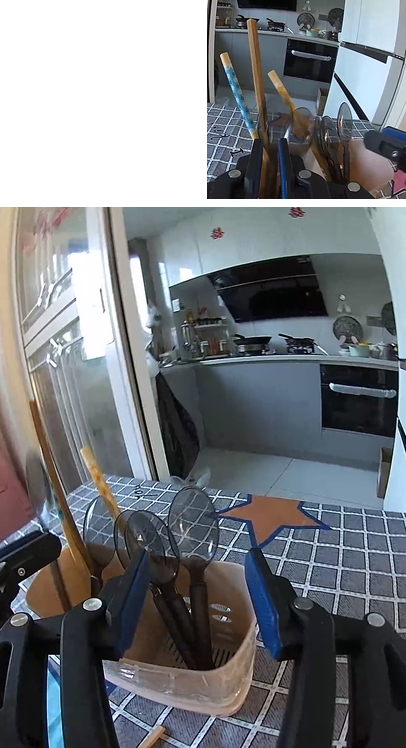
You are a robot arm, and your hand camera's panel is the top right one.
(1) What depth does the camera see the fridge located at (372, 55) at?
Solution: 0.664 m
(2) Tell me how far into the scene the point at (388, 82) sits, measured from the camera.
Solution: 0.528 m
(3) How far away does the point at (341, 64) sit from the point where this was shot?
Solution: 1.202 m
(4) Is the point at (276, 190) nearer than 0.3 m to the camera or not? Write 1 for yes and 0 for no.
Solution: 1
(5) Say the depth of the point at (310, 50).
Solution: 1.774 m
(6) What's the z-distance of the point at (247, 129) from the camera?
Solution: 0.371 m
